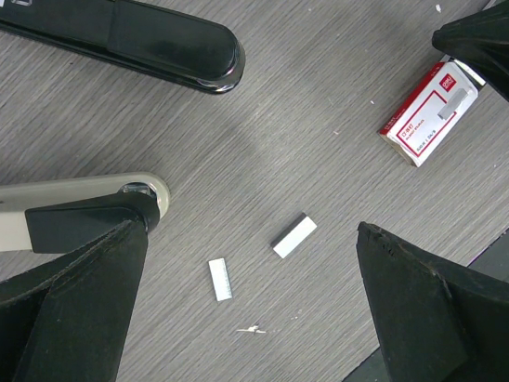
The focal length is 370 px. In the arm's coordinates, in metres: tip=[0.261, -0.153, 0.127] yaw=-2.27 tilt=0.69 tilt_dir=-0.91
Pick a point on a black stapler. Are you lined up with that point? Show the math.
Black stapler: at (157, 42)
Going straight down, the gripper lands at: (224, 177)
Error right in the image ≈ -0.036 m
Error up in the image ≈ 0.079 m
Image right, in the arm's axes = (cos(yaw), sin(yaw)) = (cos(-2.27), sin(-2.27)) = (-0.644, -0.765)
Image up, in the arm's axes = (-sin(yaw), cos(yaw)) = (0.765, -0.644)
Move = error right * image right + error up * image up = -0.036 * (-0.644, -0.765) + 0.079 * (0.765, -0.644) = (0.084, -0.023) m
New position = tip + move = (0.261, -0.153) + (0.084, -0.023) = (0.345, -0.176) m
Length of the move = sqrt(0.084^2 + (-0.023)^2) = 0.087 m
Lined up (within 0.02 m)? 0.087 >= 0.02, so no
